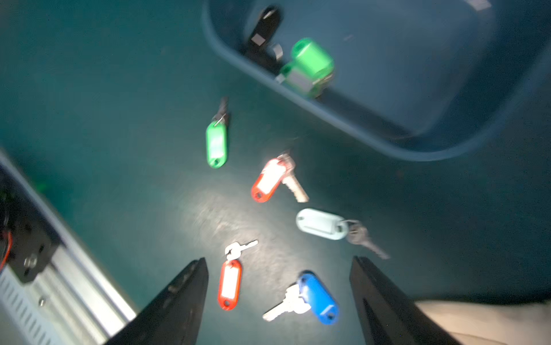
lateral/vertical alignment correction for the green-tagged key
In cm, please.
left 7 cm, up 2 cm
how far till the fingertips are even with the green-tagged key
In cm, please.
15 cm
